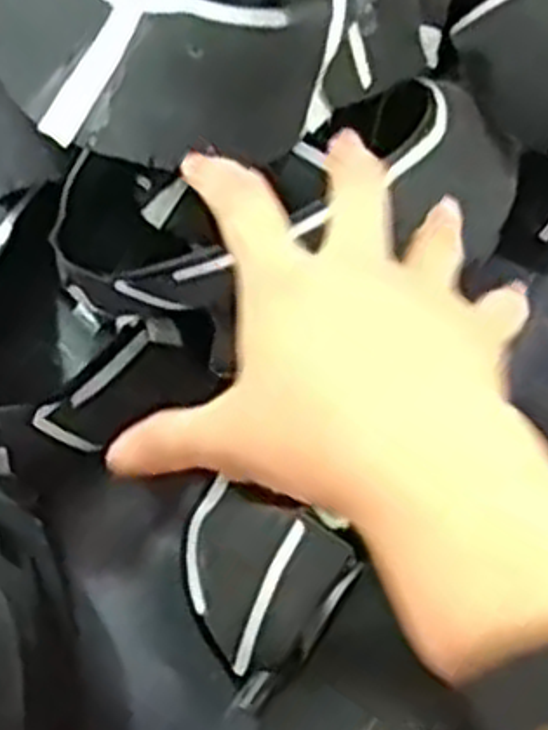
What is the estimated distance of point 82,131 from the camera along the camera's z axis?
0.46 meters

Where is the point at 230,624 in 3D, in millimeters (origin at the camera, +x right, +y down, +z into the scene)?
(-16, 99, 421)

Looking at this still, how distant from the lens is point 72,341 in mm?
510

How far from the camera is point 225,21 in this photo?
408 mm

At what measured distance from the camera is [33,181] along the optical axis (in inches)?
19.03

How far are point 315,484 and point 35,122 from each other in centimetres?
23.9

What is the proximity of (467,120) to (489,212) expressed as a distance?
0.122 ft

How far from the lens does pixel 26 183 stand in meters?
0.49

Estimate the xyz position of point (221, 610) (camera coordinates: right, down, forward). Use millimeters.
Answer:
(-20, 94, 424)

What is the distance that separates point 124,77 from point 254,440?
20.1 cm

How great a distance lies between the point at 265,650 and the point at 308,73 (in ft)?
0.68

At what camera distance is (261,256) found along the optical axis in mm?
352

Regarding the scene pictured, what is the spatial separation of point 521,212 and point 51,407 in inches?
9.90

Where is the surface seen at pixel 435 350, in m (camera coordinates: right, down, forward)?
(0.043, -0.003, 0.309)

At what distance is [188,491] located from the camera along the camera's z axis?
0.48 metres

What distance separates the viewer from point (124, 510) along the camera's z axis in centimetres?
49.7

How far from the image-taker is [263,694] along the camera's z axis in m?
0.42

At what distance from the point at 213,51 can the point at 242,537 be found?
177 mm
